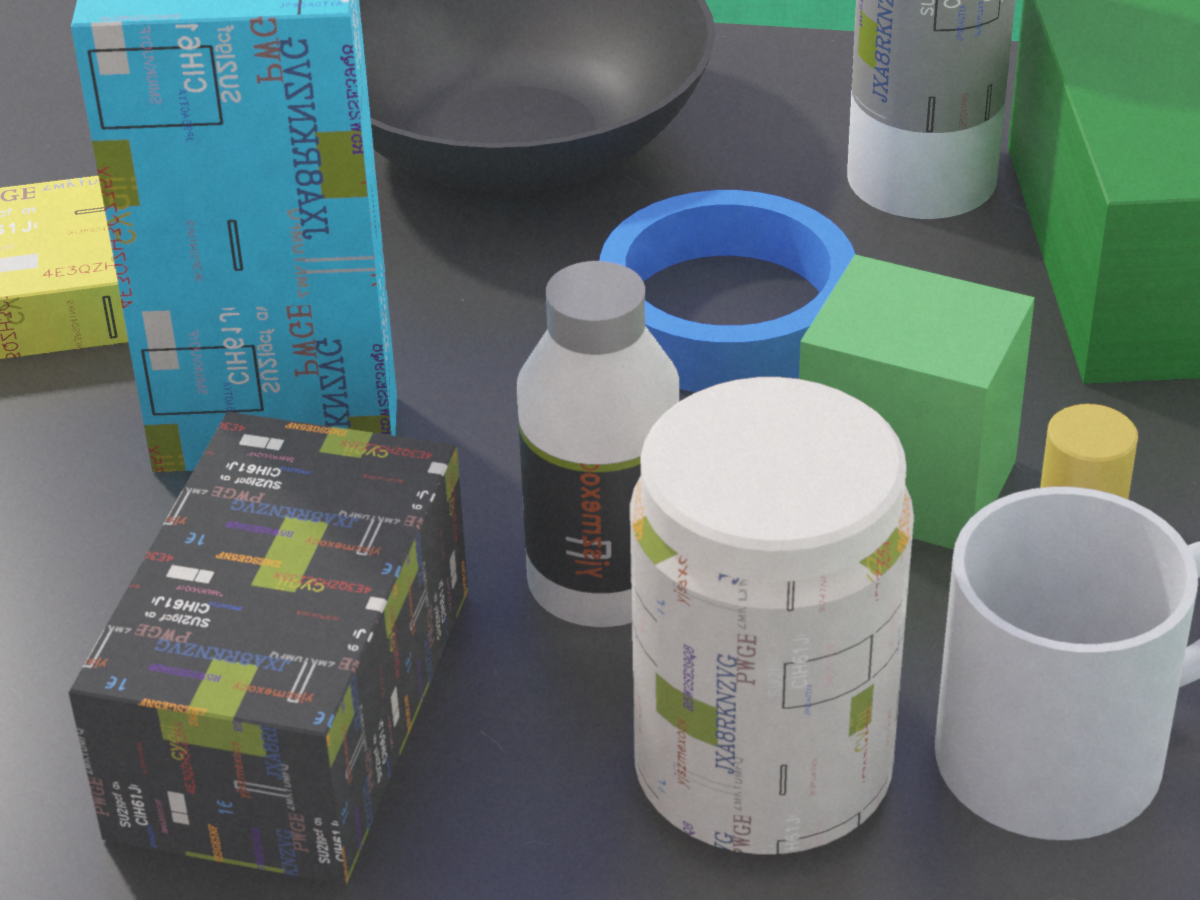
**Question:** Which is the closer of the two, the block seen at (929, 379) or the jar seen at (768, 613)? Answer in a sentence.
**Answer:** Out of the block seen at (929, 379) and the jar seen at (768, 613), closest to the camera is the jar.

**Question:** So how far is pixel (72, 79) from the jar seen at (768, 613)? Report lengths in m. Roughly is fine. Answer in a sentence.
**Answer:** As the crow flies, pixel (72, 79) to the jar seen at (768, 613) is 0.53 meters.

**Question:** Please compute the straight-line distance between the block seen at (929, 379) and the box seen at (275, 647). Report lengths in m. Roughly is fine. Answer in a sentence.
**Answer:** The 3D distance between the block seen at (929, 379) and the box seen at (275, 647) comes to 0.23 meters.

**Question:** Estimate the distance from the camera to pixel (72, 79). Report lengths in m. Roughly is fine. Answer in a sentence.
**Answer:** The z-distance from the camera to pixel (72, 79) is 1.06 meters.

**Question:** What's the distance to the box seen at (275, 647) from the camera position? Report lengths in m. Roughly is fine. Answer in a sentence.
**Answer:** The camera sees the box seen at (275, 647) at a depth of 0.71 meters.

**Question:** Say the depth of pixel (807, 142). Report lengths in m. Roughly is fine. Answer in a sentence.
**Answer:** The distance from the camera to pixel (807, 142) comes out to 1.02 meters.

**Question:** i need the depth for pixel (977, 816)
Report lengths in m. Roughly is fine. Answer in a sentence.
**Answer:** Looking through the camera, pixel (977, 816) is about 0.74 meters away.

